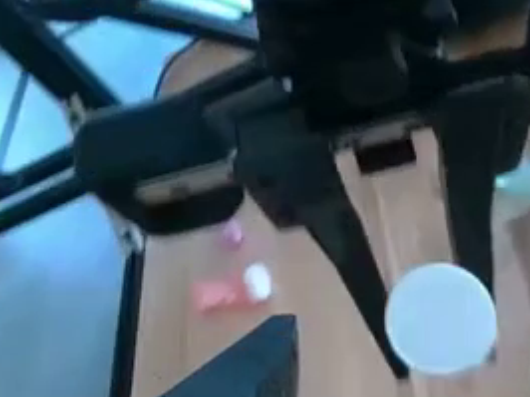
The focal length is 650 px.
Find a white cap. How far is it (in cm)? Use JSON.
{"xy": [439, 320], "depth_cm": 14.9}
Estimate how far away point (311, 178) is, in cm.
19.4
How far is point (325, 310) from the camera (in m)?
0.471
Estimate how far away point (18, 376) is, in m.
1.761
